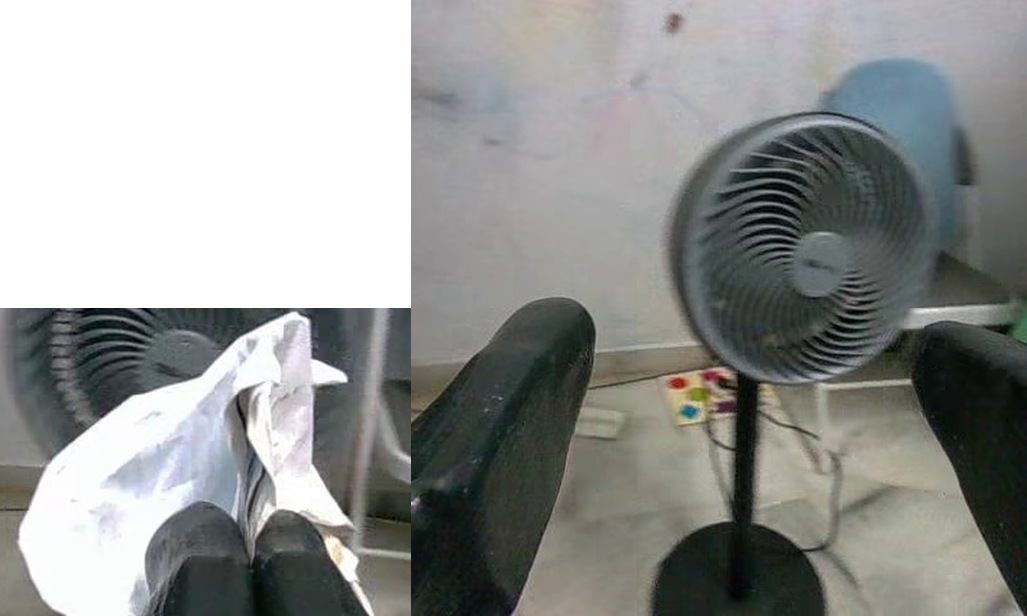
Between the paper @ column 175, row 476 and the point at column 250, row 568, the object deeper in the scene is the paper @ column 175, row 476.
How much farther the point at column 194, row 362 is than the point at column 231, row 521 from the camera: 13.2 inches.
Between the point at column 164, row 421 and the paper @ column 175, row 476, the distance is 0.5 inches.
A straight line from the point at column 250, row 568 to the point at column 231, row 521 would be 0.6 inches long.
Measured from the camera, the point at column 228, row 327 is 16.7 inches away.
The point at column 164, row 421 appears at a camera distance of 4.7 inches.
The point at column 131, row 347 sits 16.9 inches from the camera.
